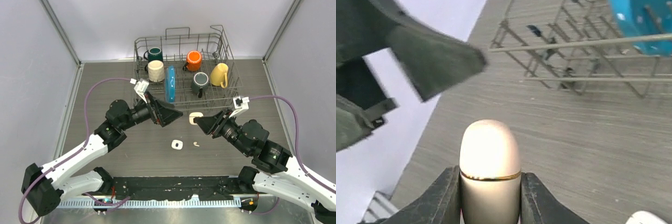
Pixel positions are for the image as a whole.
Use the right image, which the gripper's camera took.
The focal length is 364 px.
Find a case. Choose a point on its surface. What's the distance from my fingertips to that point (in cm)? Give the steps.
Where the fingertips would meet: pixel (489, 181), depth ≈ 14.9 cm
Case: pixel (491, 147), depth ≈ 12.8 cm
Ahead = object depth − fingertip depth = 12.8 − 14.9 = -2.1 cm
Right of the fingertips ≈ 0.1 cm
Down from the fingertips ≈ -1.4 cm
Total distance = √(ahead² + right² + down²) = √((-2.1)² + 0.1² + (-1.4)²) = 2.5 cm
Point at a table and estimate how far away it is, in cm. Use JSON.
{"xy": [643, 156], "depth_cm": 42.8}
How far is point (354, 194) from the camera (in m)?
0.820
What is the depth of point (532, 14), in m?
0.702
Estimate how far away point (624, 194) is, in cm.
42.7
